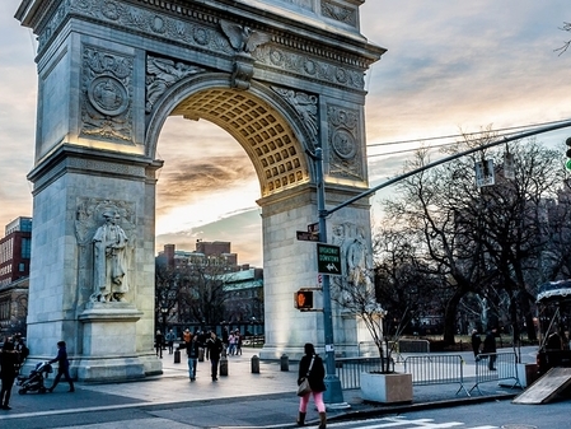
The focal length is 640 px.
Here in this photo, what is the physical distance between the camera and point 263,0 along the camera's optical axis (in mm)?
32302

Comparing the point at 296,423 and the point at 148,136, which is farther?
the point at 148,136

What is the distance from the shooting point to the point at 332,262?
1745 centimetres

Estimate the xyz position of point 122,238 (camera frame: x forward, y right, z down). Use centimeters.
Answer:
(2470, -632, 94)

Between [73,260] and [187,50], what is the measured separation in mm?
10972

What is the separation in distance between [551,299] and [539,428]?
9275 mm

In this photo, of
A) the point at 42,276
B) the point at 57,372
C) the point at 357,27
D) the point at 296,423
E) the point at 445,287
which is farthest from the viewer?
the point at 445,287

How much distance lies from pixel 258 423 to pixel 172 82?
1822 cm

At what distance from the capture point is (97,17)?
26.4 m

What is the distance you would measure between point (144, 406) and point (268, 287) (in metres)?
17.5

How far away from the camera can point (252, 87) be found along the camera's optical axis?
30797mm

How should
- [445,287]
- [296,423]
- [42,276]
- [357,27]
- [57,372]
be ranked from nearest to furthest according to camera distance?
1. [296,423]
2. [57,372]
3. [42,276]
4. [357,27]
5. [445,287]

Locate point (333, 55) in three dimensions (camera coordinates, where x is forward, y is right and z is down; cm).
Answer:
(3416, 258, -850)

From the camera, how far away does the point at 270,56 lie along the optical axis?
31.8 m

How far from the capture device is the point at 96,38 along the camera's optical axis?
26.4 metres

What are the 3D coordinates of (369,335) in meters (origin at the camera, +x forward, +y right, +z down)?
(31.99, 4.20, 6.05)

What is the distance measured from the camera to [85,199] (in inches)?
982

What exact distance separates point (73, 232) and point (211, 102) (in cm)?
1114

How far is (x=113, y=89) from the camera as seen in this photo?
26.6m

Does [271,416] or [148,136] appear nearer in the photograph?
[271,416]

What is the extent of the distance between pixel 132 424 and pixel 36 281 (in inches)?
580

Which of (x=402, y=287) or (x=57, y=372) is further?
(x=402, y=287)

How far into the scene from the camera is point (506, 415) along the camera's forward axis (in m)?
15.2
